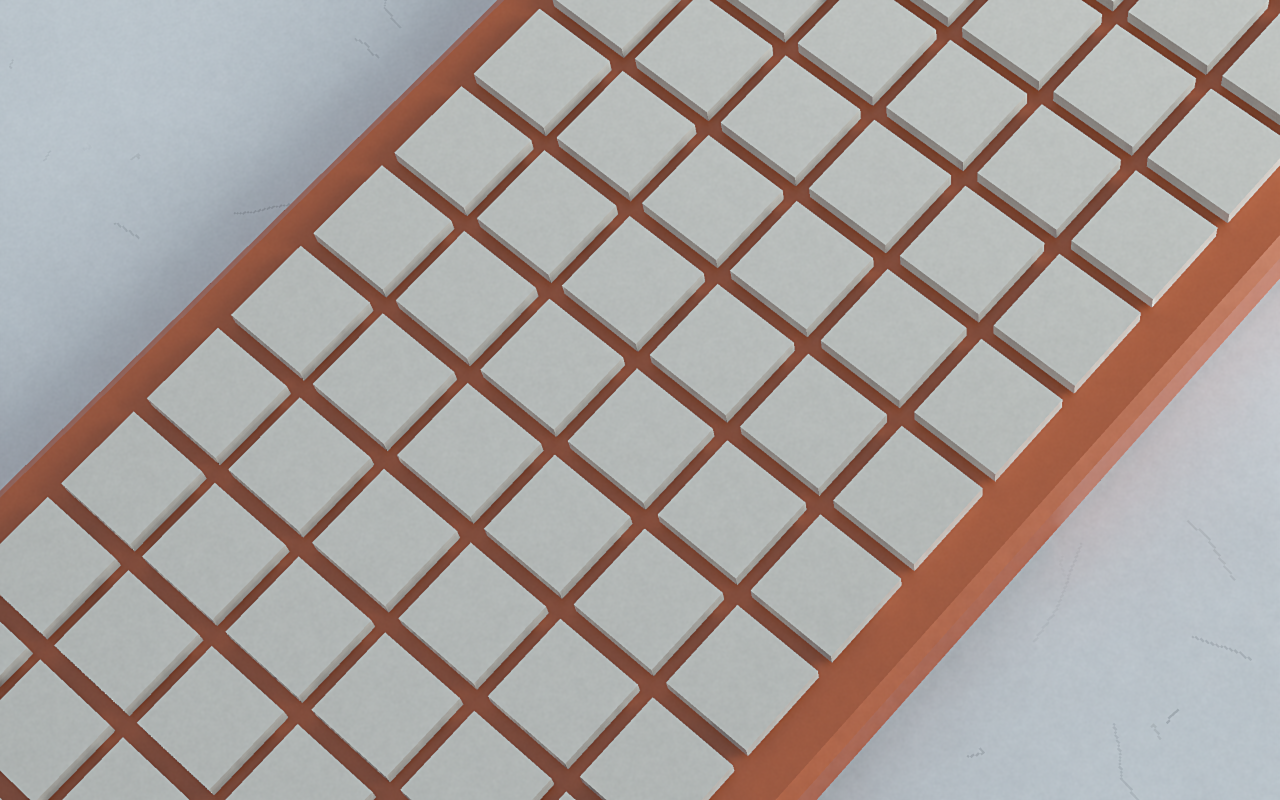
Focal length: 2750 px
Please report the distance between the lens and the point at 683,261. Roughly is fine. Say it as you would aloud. Forty-four centimetres.
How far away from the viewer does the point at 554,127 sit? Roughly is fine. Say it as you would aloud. Forty-five centimetres.
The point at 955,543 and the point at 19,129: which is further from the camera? The point at 19,129.
